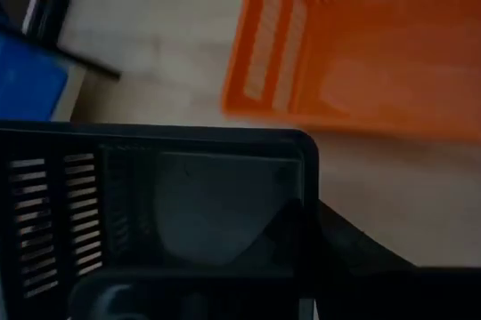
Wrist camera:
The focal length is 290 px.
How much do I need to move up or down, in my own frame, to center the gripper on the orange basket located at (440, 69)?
Up 50 mm.
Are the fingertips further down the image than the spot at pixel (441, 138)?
Yes.
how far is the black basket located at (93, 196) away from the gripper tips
123 mm.
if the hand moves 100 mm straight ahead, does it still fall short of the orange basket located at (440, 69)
No.
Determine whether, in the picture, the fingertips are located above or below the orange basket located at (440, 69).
Below.
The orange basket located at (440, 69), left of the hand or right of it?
Right.
